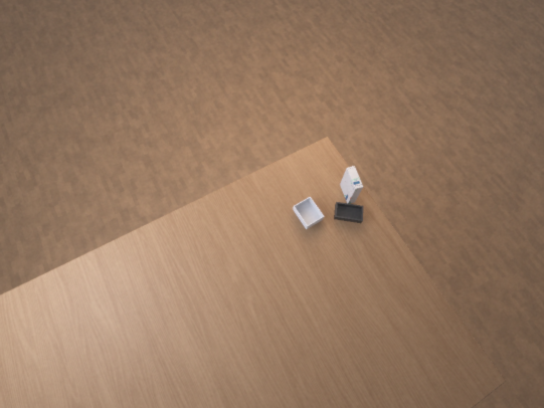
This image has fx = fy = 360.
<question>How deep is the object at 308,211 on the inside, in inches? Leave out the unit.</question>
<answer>0.9</answer>
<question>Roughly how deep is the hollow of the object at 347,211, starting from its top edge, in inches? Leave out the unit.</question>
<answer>0.6</answer>
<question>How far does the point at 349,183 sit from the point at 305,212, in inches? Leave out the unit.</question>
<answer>5.4</answer>
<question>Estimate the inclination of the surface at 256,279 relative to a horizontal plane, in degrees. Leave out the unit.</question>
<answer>0</answer>
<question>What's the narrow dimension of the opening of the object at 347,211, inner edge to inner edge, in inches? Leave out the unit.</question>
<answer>1.4</answer>
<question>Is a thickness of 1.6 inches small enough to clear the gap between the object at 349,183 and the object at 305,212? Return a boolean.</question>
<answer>True</answer>
